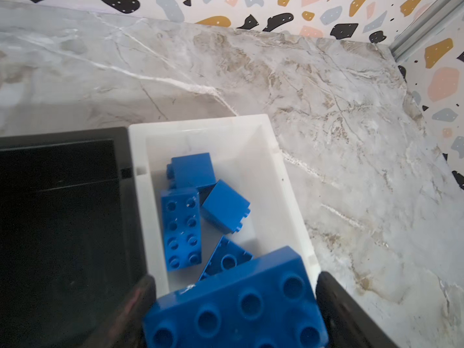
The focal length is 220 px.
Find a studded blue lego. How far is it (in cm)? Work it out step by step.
Location: (179, 201)
Edges: (179, 188), (184, 267)
Apparent size = √((184 - 179)² + (267 - 188)²) = 79 px
Physical size ≈ 6.5 cm
Distance from the camera = focal length · physical size / apparent size = 220 · 6.5 / 79 = 18.1 cm
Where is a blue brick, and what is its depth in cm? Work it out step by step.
Location: (190, 170)
Edges: (166, 177), (212, 170)
Apparent size = √((212 - 166)² + (177 - 170)²) = 47 px
Physical size ≈ 4.5 cm
Distance from the camera = focal length · physical size / apparent size = 220 · 4.5 / 47 = 21.1 cm
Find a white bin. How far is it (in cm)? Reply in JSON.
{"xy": [240, 142], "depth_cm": 22.6}
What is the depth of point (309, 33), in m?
0.42
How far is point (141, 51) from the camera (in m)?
0.28
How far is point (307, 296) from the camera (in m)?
0.08
